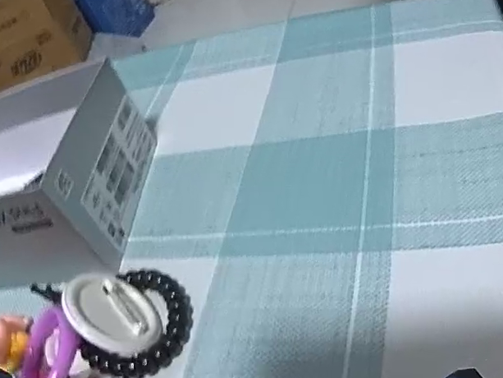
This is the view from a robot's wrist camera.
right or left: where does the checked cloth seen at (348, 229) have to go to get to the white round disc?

Left

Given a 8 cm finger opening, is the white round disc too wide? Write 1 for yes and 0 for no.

0

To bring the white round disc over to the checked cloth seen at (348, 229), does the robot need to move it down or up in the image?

Up

